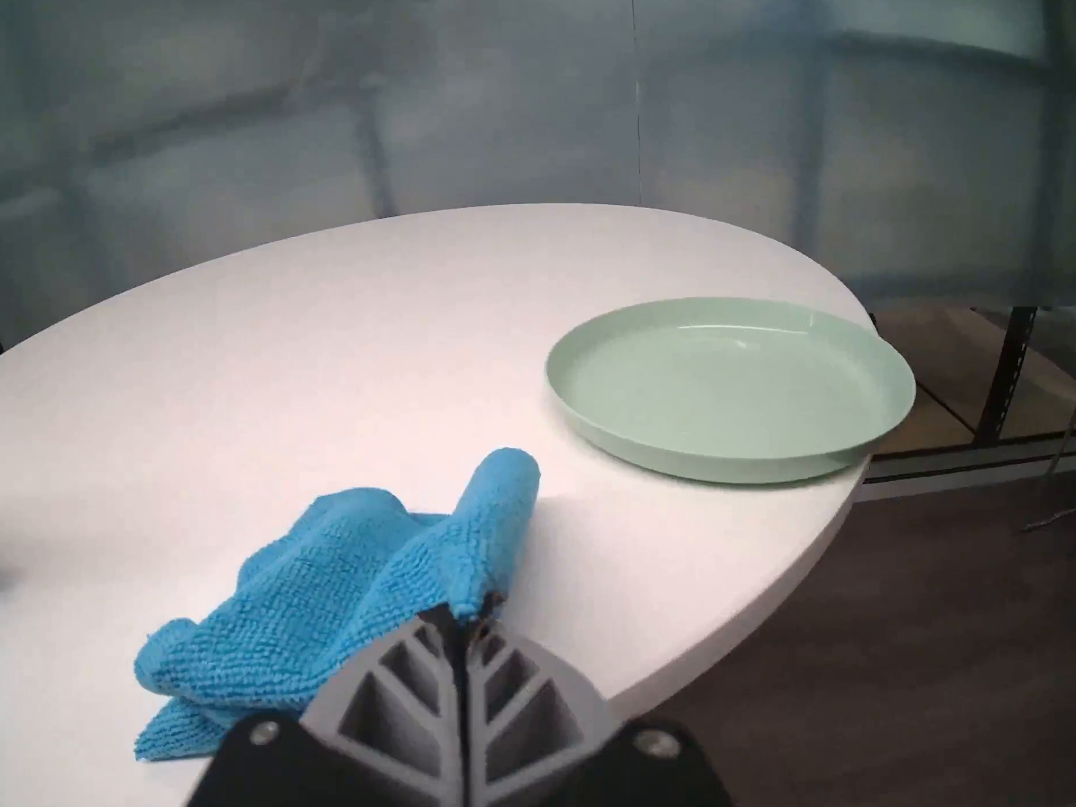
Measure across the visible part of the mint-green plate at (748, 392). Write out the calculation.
Physical size ~ 17.6 cm
Edge pixels: (553, 390), (915, 390)
Size in the image = 915 - 553 = 362 px
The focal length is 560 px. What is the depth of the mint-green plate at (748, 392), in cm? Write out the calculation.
Depth = focal length * physical size / size in the image = 560 * 17.6 / 362 = 27.2 cm
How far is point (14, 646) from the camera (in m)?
0.216
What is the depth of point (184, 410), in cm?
38.8
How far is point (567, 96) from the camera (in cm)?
84.5
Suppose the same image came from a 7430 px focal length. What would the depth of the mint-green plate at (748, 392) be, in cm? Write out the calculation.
Depth = focal length * physical size / size in the image = 7430 * 17.6 / 362 = 361.2 cm
